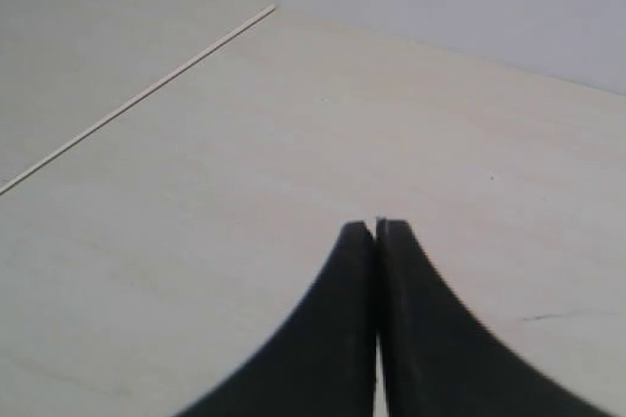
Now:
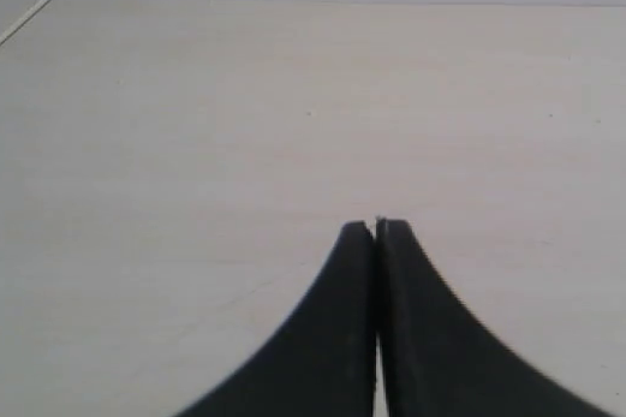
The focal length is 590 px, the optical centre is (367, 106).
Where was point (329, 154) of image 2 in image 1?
[510, 230]
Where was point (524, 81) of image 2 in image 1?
out of view
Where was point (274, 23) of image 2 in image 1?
[471, 83]
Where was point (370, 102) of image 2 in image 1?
[559, 189]
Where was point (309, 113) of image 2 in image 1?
[495, 181]
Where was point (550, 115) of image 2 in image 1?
out of view
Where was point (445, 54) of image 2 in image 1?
out of view
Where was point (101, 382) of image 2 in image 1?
hidden
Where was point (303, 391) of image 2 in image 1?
on the gripper
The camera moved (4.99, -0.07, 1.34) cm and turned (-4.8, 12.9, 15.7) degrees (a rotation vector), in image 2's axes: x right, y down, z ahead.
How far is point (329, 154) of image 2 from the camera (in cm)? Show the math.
In image 1: (510, 230)
Lens distortion: small
Corrected for the turn = (510, 230) rotated by (4.8, -12.9, -15.7) degrees = (395, 153)
Disparity in x = 395 - 329 = 66 px
Pixels from centre = 395 - 367 = 28 px
Depth = (focal length * move right - pixels from centre * move ahead) / disparity = (590 * 4.99 - 28 * 1.34) / 66 = (2944.1 - 37.52) / 66 = 2906.58 / 66 = 44.0 cm
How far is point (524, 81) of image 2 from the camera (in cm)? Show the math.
In image 1: out of view, so can't triangulate
Depth by eye ≈ 53.1 cm
